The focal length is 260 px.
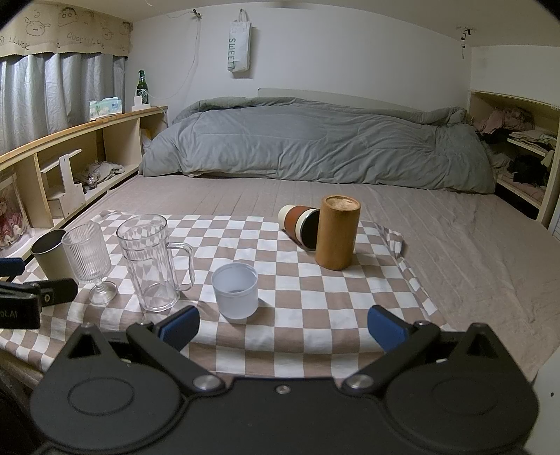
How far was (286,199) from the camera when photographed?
94.5 centimetres

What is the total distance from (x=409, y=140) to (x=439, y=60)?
2.306 feet

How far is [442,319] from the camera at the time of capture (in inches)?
16.61

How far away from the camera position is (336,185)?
1.12 meters

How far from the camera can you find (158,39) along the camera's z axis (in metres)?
1.07

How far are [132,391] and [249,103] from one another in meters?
1.46

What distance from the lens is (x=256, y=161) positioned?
3.634ft

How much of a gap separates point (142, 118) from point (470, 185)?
6.196ft

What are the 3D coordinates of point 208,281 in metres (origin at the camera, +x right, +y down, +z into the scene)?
(-0.130, 0.065, 0.420)

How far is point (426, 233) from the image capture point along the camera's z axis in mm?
759

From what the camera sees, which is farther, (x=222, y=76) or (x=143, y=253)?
(x=222, y=76)

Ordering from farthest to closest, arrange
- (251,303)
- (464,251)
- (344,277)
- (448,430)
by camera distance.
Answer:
1. (464,251)
2. (344,277)
3. (251,303)
4. (448,430)

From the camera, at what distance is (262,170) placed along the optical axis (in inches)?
44.48

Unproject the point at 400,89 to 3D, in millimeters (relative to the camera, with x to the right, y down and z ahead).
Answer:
(698, -934, 1274)

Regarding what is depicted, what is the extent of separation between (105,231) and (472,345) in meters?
0.70

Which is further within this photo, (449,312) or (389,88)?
(389,88)

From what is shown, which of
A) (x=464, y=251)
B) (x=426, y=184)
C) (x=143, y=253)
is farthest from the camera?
(x=426, y=184)

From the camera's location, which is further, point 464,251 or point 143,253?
point 464,251

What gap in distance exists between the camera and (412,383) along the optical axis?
4.9 cm

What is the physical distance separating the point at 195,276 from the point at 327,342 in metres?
0.25

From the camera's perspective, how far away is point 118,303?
0.35 meters

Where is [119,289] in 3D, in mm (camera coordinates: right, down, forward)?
(-290, 80, 383)

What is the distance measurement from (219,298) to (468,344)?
12.57 inches
